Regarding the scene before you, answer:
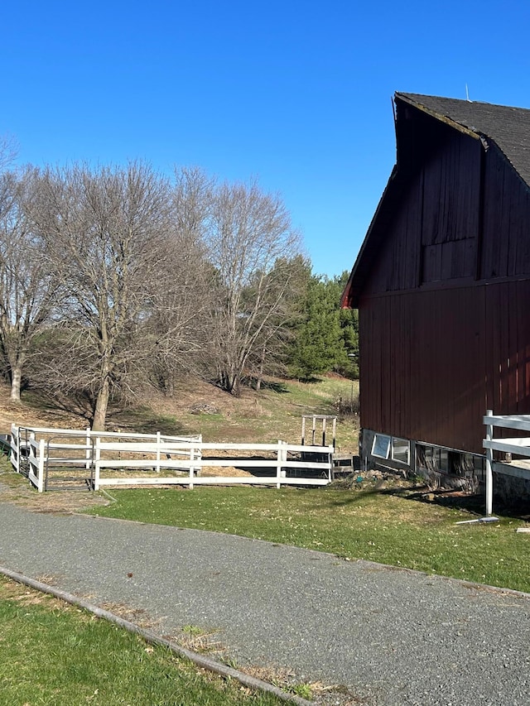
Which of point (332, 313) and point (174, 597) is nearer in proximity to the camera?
point (174, 597)

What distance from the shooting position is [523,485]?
12516 millimetres

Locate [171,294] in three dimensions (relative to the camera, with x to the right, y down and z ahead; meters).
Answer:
(-3.85, -2.43, 28.53)

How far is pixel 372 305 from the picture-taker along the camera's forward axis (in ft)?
60.5

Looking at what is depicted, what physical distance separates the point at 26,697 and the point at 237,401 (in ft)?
129

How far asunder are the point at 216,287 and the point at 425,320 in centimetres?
3175

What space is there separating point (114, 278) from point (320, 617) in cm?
2152

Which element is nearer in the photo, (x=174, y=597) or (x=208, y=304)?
(x=174, y=597)

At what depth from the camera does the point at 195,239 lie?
4603cm

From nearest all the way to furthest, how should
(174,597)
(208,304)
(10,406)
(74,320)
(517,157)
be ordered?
(174,597)
(517,157)
(74,320)
(10,406)
(208,304)

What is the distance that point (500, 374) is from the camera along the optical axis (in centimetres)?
1353

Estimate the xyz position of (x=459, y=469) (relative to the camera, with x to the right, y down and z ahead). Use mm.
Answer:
(4217, 2535, 14977)

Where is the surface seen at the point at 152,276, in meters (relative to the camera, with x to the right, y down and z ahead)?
(-4.32, -2.94, 26.58)

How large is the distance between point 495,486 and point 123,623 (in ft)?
30.3

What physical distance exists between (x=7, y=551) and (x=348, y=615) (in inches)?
203

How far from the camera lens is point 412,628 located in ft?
18.4

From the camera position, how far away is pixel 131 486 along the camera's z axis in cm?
1684

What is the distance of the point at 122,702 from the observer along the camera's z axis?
4.39m

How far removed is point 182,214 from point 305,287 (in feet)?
33.2

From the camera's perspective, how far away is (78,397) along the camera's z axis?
114 ft

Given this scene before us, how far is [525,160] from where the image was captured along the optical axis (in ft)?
42.1

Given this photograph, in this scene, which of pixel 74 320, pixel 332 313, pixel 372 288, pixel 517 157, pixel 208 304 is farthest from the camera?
pixel 332 313
